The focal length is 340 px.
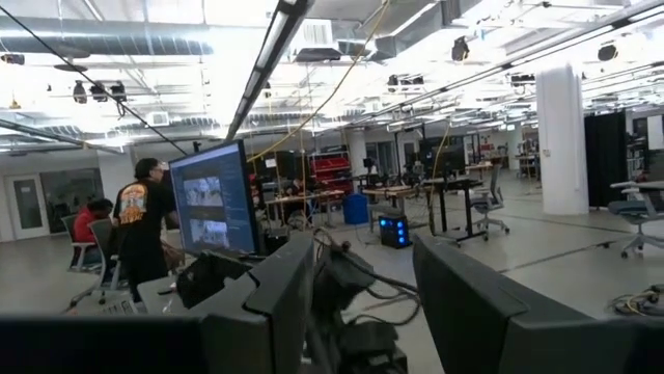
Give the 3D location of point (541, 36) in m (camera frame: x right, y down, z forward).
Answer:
(2.843, -2.058, 4.543)

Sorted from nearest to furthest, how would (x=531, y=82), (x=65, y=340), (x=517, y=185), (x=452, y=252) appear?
(x=65, y=340), (x=452, y=252), (x=531, y=82), (x=517, y=185)

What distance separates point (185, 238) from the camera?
1.48m

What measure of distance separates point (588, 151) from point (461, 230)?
2.46 m

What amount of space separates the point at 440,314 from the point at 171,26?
12.628 feet

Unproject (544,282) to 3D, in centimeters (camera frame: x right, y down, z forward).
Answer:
(215.3, 94.8, 339.4)

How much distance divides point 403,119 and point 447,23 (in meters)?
2.68

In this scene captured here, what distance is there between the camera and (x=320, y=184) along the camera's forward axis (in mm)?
6177

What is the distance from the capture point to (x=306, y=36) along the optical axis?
365.2 cm

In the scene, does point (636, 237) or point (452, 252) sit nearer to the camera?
point (452, 252)

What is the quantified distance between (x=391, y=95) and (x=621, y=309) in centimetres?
431.8

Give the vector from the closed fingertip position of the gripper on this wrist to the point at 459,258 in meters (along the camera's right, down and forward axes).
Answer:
(0.021, -0.001, -0.026)

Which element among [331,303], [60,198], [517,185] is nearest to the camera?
[331,303]

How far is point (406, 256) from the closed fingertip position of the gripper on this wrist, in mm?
4910

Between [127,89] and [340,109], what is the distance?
3231 mm

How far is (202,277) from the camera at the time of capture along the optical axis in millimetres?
670

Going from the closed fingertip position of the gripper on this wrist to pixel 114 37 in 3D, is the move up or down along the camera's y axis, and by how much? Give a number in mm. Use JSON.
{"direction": "up", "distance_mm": 1415}

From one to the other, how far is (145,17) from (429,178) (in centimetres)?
419.9

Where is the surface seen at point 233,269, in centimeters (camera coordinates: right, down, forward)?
(-17.5, 14.4, 60.1)

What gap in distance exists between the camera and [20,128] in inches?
175.81

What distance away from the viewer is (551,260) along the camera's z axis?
391.1cm

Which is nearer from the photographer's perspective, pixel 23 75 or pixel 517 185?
pixel 23 75

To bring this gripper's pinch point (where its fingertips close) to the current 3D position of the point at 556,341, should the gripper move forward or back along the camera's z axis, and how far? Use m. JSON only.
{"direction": "back", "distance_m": 0.063}

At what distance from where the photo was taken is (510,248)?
4477 millimetres

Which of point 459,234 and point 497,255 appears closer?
point 497,255

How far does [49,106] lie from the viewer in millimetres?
4482

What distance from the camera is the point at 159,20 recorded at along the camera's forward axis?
3.24 metres
